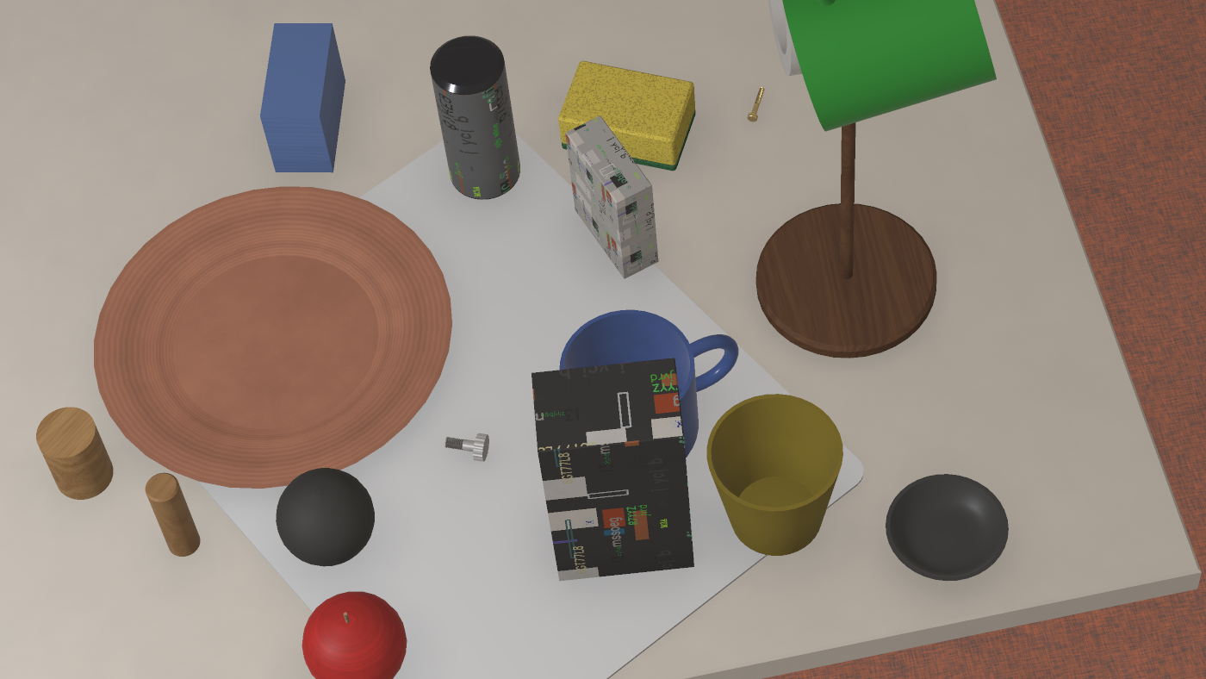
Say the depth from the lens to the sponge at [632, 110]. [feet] 6.6
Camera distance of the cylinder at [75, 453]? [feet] 6.1
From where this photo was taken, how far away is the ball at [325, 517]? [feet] 5.9
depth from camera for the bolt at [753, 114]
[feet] 6.7
